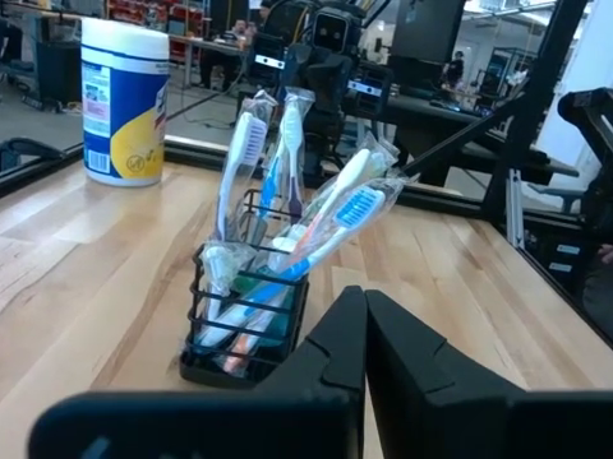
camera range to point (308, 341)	7 centimeters.
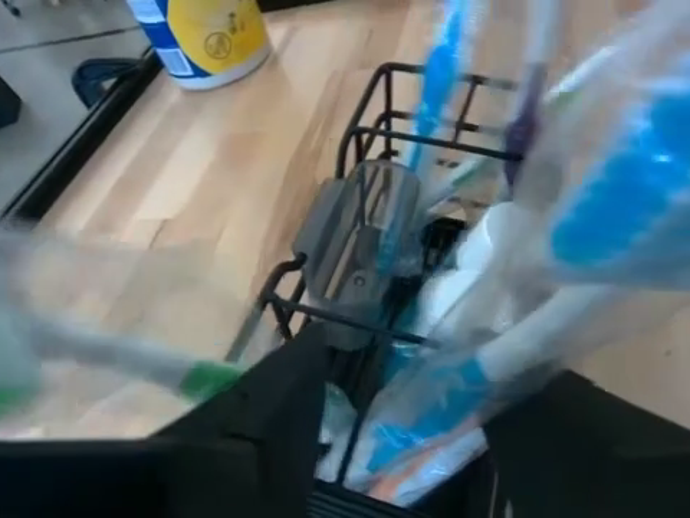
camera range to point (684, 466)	4 centimeters.
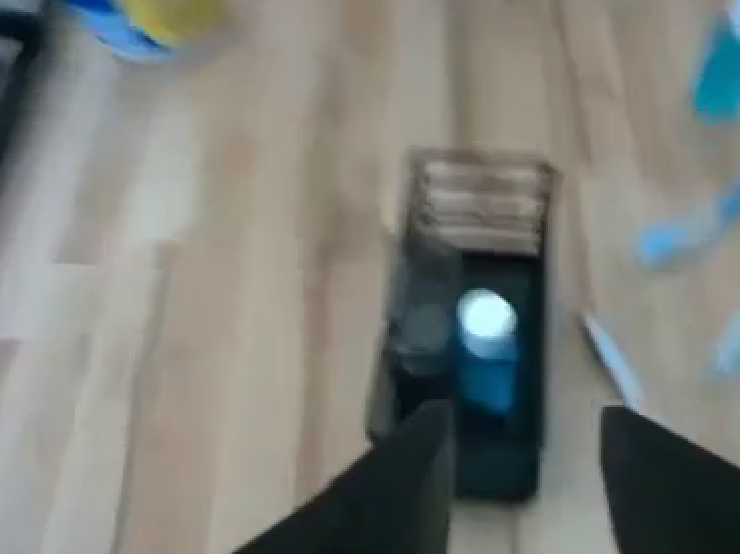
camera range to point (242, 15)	72 centimeters.
